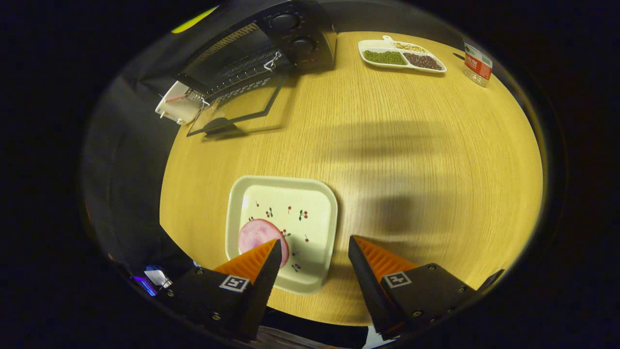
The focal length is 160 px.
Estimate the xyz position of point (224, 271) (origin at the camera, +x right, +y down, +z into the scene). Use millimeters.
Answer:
(-60, 72, 74)

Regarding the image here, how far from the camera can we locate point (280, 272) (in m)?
0.153

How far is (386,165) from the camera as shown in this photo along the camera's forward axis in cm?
14.7

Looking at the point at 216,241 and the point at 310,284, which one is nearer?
the point at 310,284

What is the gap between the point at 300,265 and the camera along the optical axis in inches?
5.79

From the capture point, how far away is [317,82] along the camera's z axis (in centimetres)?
20.7

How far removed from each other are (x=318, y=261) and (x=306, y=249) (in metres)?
0.019

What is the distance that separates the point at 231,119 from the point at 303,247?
21.6cm

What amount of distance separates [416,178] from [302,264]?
0.160 m

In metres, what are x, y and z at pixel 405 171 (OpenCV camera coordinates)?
(0.096, -0.007, 0.138)

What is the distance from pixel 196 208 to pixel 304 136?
10.79 inches

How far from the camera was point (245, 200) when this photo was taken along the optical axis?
194 millimetres

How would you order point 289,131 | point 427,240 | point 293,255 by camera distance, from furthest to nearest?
point 289,131 → point 293,255 → point 427,240

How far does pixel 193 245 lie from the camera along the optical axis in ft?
0.782

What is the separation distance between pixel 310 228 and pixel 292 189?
5.2 cm

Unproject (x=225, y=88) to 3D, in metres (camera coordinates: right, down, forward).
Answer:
(-0.171, -0.203, 0.223)

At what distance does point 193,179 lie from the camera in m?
0.278

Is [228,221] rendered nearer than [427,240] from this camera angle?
No

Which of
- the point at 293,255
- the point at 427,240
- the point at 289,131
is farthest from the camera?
the point at 289,131

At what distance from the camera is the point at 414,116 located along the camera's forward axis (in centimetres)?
14.3

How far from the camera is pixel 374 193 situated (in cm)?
14.5

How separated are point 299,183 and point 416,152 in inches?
5.27

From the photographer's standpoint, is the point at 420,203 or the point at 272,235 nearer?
the point at 420,203
